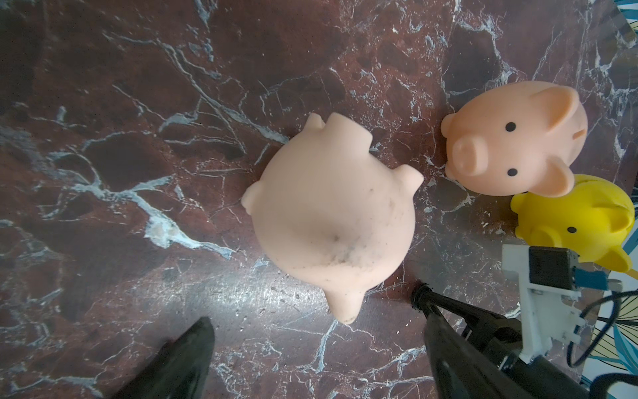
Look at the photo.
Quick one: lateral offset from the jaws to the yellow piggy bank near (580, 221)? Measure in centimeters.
Right 31.2 cm.
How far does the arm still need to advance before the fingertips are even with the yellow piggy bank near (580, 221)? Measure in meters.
Roughly 0.163 m.
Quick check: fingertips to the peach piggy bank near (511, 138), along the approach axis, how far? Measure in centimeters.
Roughly 12.9 cm.
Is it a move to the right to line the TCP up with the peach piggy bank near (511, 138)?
Yes.
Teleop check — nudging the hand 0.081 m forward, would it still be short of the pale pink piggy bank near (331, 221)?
No.
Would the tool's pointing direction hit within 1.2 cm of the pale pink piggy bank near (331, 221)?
No.
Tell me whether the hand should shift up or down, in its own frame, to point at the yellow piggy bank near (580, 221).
Down.
